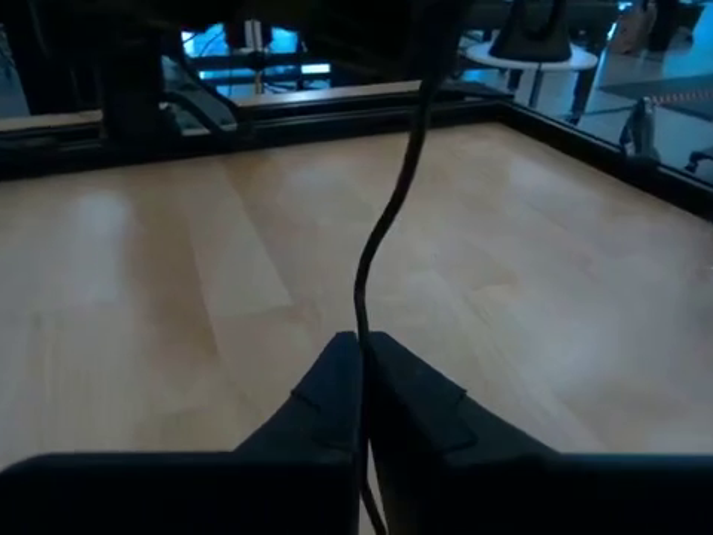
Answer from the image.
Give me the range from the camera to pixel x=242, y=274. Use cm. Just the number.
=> 27.4
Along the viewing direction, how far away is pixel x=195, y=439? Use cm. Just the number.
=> 18.1
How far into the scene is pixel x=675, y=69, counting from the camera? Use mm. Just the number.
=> 3808
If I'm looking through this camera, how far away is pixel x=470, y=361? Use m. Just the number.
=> 0.226
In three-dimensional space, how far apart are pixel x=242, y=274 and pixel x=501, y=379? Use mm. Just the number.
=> 147
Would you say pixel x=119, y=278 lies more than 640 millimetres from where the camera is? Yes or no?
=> No
